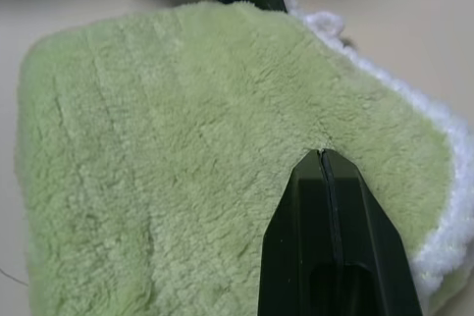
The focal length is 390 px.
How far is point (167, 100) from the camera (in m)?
0.184
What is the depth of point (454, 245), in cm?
14.8
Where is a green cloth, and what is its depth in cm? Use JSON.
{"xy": [168, 122], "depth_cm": 17.9}
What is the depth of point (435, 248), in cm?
14.8
